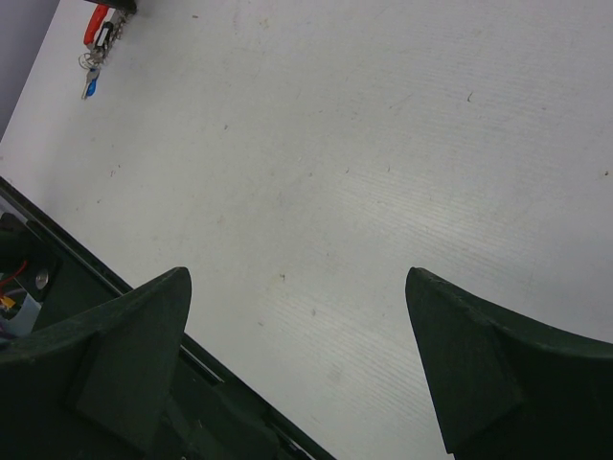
1. Tell me the distance from the viewpoint to the surface at (138, 115). (in inches)
20.3 in
2. What distance is the surface at (213, 142) from the camera at, in inches?
17.2 in
3. camera to the surface at (147, 265) longer than camera to the surface at (283, 423)? Reply YES or NO.
YES
4. Kindly provide the distance between the surface at (489, 81) and the surface at (138, 115). (in inches)
17.1 in
